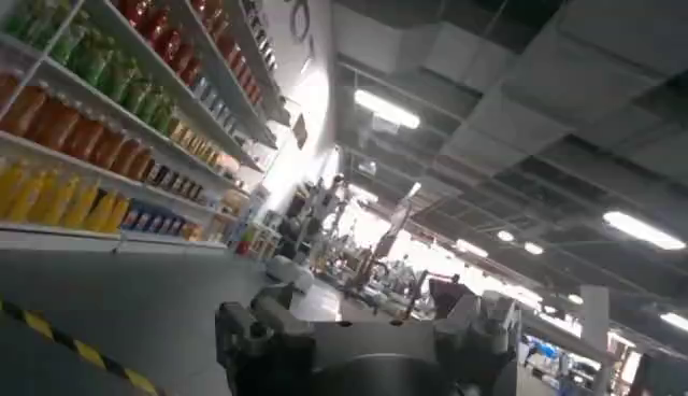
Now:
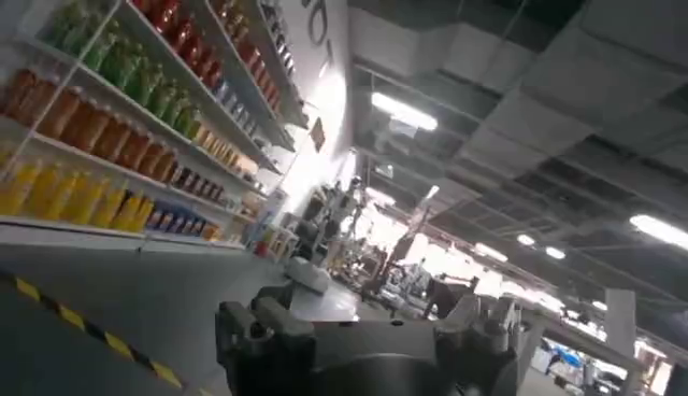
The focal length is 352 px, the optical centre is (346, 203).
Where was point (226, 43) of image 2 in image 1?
[204, 38]
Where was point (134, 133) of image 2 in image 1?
[107, 130]
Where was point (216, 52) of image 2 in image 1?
[194, 46]
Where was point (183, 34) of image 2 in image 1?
[158, 28]
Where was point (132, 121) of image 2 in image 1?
[105, 117]
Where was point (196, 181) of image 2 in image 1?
[174, 179]
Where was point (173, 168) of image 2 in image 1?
[150, 166]
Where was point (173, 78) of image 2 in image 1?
[149, 73]
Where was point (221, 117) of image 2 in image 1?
[200, 114]
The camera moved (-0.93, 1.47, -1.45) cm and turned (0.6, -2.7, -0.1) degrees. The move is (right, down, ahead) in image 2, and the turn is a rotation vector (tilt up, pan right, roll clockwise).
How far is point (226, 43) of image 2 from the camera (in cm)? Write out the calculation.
In image 1: (204, 38)
Lens distortion: small
With the camera's turn undone = (204, 38) rotated by (-0.6, 2.7, 0.1) degrees = (224, 45)
Disparity in x = 224 - 226 = -2 px, too small to triangulate
Depth by eye ≈ 213.1 cm
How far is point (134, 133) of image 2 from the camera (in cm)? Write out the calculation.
In image 1: (107, 130)
Lens distortion: small
With the camera's turn undone = (107, 130) rotated by (-0.6, 2.7, 0.1) degrees = (131, 136)
Disparity in x = 131 - 134 = -3 px, too small to triangulate
Depth by eye ≈ 184.8 cm
